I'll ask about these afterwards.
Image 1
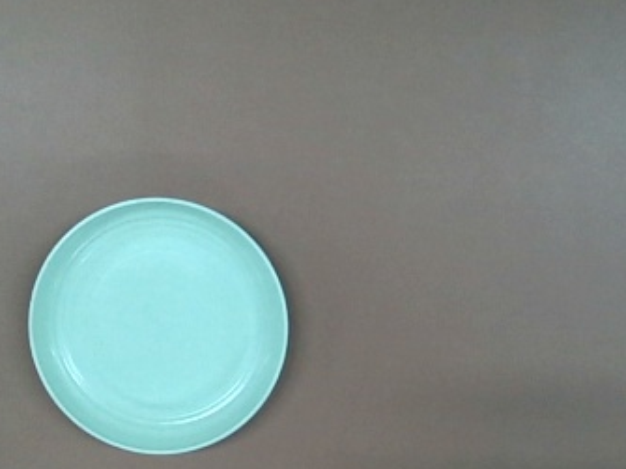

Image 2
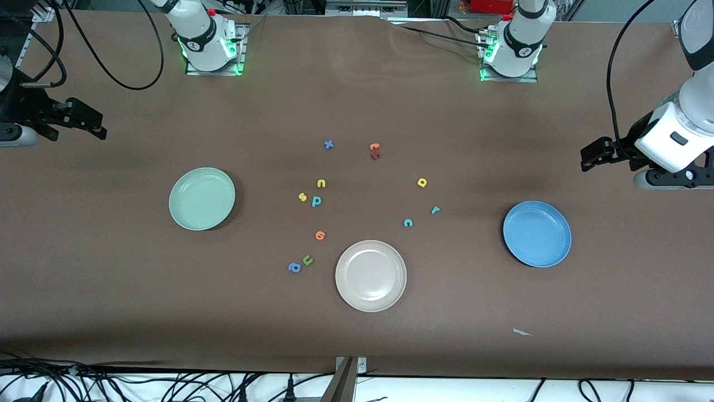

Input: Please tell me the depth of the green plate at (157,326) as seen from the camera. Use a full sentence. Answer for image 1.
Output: The green plate at (157,326) lies at roughly 558 millimetres from the camera.
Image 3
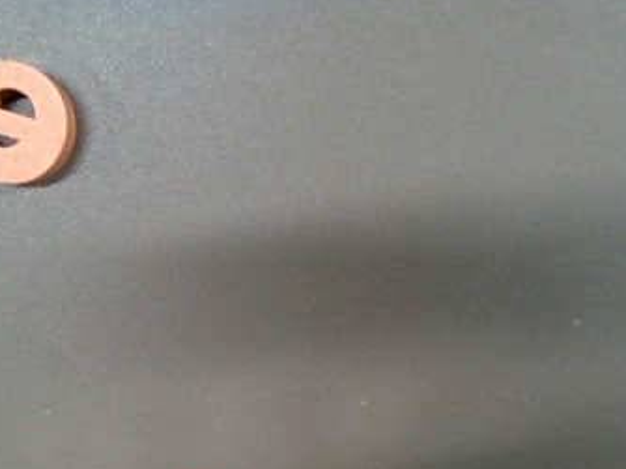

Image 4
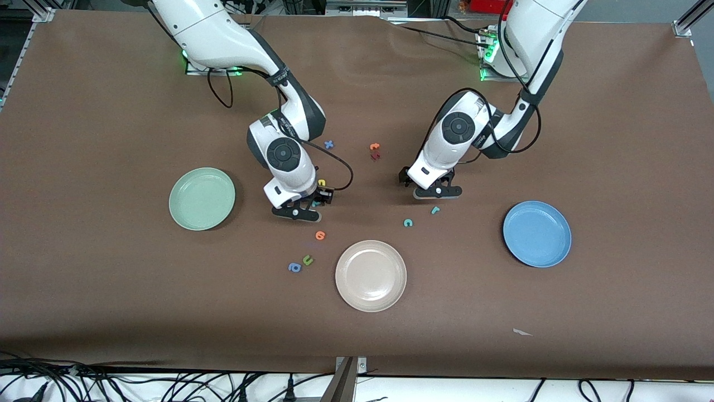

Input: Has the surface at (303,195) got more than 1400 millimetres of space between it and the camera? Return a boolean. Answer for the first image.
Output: false
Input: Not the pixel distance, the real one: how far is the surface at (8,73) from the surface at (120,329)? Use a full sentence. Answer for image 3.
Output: The vector from the surface at (8,73) to the surface at (120,329) has a length of 60 millimetres.
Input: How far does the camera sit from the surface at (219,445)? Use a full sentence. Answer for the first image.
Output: The surface at (219,445) is at a depth of 570 millimetres.
